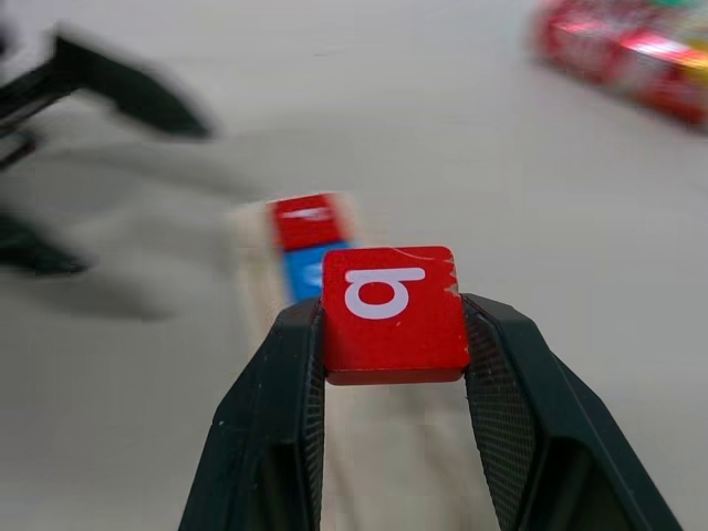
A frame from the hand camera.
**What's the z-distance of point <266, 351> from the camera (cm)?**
7.4

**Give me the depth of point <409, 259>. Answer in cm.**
10.2

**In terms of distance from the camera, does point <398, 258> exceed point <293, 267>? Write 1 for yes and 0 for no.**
0

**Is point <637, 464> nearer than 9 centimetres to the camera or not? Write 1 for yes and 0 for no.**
1

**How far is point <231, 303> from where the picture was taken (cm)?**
18.1

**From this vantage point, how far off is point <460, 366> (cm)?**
8.7

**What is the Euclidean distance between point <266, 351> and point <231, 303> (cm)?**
11.2

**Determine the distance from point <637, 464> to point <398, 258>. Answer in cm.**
5.9

